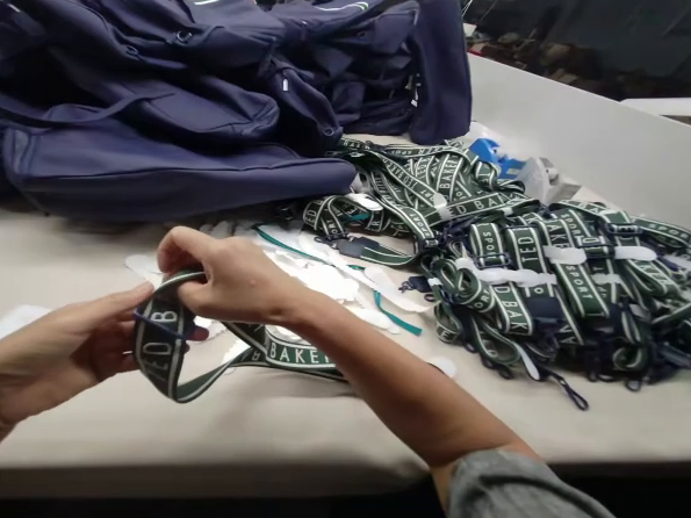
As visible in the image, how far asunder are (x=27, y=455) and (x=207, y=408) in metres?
0.172

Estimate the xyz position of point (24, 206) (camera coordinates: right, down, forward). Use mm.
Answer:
(-560, -118, 557)

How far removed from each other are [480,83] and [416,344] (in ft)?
4.233

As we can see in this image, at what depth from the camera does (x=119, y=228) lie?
57.1cm

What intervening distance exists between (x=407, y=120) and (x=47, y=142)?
3.336 ft

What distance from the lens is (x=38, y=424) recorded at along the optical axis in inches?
14.84

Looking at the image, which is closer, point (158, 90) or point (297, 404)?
point (297, 404)

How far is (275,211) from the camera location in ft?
2.220

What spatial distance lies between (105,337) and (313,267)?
359mm

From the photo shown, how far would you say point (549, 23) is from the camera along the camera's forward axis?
6.746 m

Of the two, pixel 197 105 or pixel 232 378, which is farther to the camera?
pixel 197 105

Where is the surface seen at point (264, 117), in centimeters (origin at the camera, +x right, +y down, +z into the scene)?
(-15.7, -36.7, 65.6)

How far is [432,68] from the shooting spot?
1.002 metres

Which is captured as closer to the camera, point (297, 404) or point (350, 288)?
point (297, 404)

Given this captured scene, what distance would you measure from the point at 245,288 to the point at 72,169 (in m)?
0.348

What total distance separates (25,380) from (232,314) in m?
0.129

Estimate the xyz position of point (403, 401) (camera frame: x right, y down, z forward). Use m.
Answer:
(0.041, 0.140, 0.305)

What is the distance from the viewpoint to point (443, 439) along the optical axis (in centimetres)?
30.8

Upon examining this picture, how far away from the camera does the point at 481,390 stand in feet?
1.714

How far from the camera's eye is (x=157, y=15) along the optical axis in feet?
1.663

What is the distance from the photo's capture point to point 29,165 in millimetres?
388
